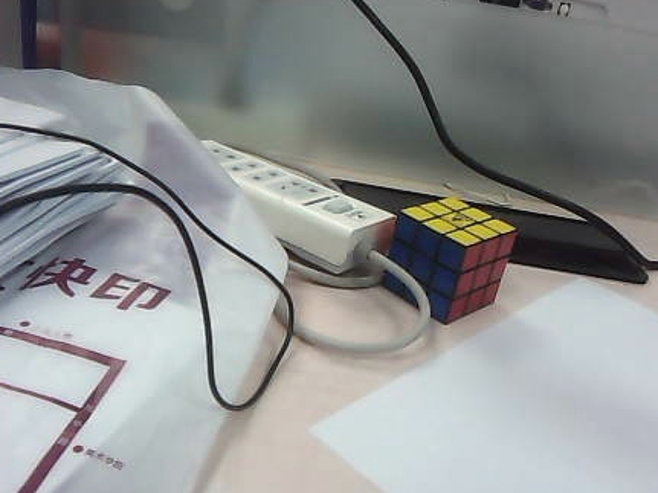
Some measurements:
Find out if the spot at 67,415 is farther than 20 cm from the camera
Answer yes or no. Yes
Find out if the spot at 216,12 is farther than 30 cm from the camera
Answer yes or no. Yes
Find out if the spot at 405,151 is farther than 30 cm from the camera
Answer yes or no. Yes
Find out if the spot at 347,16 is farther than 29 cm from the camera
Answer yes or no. Yes
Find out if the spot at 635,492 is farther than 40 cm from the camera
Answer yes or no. No
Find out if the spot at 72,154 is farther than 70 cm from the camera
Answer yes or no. No
